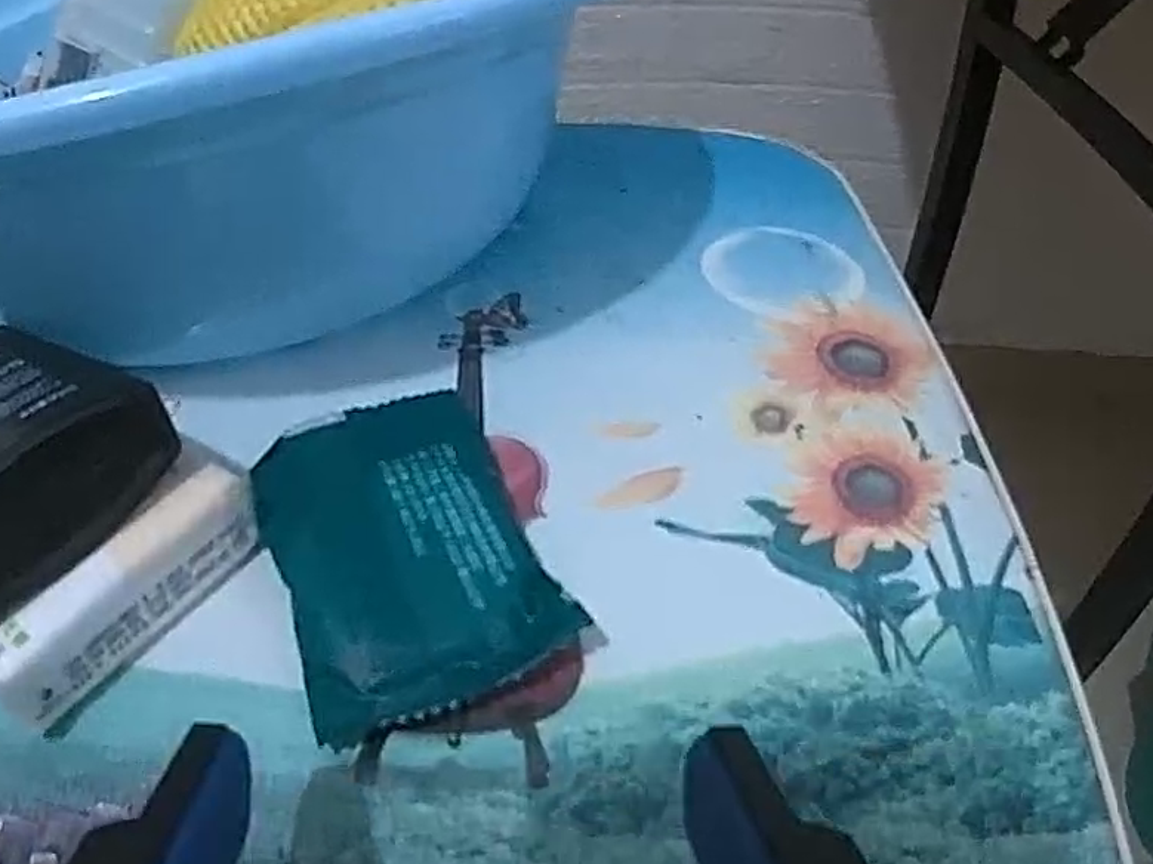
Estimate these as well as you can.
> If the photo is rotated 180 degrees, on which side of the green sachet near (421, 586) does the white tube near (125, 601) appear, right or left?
right
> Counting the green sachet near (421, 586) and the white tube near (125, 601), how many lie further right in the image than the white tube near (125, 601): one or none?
one
